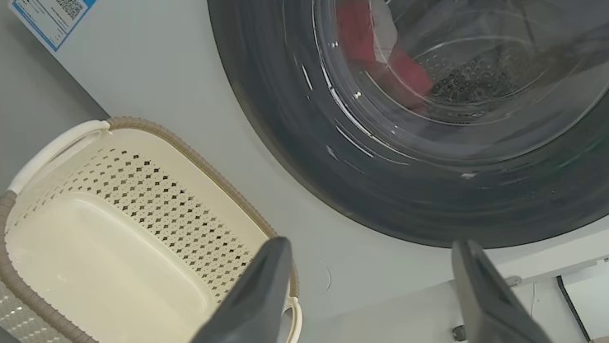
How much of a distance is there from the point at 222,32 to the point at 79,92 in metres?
0.239

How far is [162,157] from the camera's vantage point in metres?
0.481

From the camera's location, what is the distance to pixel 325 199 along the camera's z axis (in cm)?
47.4

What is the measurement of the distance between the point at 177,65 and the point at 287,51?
0.121 metres

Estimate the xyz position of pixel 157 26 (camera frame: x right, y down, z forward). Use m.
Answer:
(-0.146, -0.146, 0.444)

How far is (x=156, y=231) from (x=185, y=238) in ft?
0.131

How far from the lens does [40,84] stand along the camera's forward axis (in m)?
0.527

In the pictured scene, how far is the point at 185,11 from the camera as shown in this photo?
1.406 ft

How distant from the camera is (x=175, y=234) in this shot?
1.733 ft

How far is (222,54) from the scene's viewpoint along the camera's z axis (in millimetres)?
416

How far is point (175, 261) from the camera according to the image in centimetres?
53.5

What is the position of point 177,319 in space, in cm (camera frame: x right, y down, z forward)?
(-14.5, 17.2, 49.8)

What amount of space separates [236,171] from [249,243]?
0.302 feet

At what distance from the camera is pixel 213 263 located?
0.507m

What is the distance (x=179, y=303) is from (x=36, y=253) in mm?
154

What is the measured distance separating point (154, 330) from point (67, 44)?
0.328 metres

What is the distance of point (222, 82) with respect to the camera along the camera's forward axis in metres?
0.461

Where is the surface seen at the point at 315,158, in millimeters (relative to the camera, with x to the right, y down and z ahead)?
(13, -13, 444)
